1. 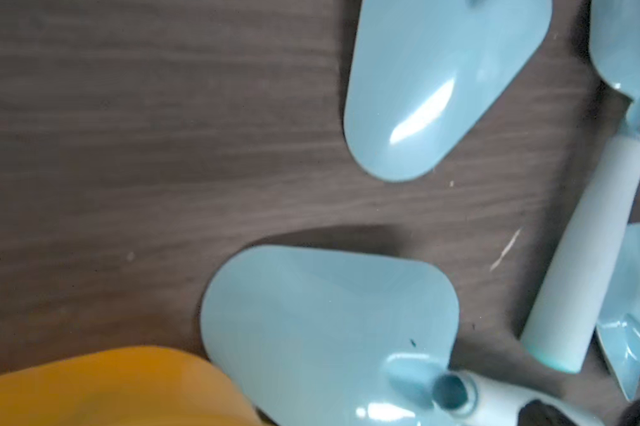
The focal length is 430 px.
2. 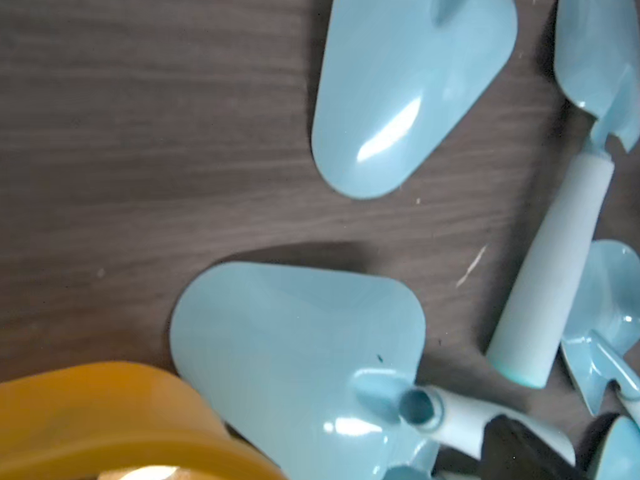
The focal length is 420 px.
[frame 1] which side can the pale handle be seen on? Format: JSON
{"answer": "right"}
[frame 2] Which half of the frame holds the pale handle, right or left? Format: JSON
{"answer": "right"}
